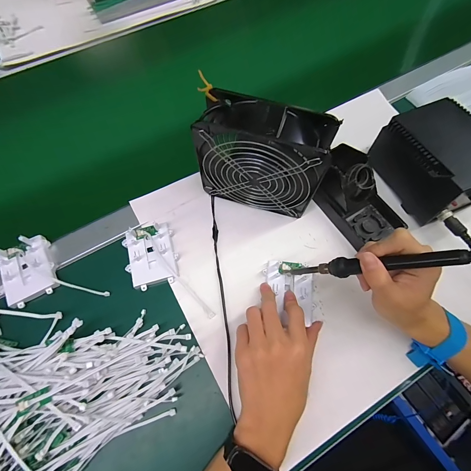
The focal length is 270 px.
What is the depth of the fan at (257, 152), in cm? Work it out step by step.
Opposite edges: (191, 127), (330, 164)
Real span ≈ 18.2 cm
Apparent span = sqrt((330 - 191)^2 + (164 - 127)^2) = 144 px
Distance from the camera = focal length * real span / apparent span = 270 * 18.2 / 144 = 34.1 cm
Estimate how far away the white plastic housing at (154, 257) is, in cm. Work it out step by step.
Opposite edges: (141, 224), (156, 283)
Real span ≈ 8.2 cm
Apparent span = sqrt((156 - 141)^2 + (283 - 224)^2) = 61 px
Distance from the camera = focal length * real span / apparent span = 270 * 8.2 / 61 = 36.3 cm
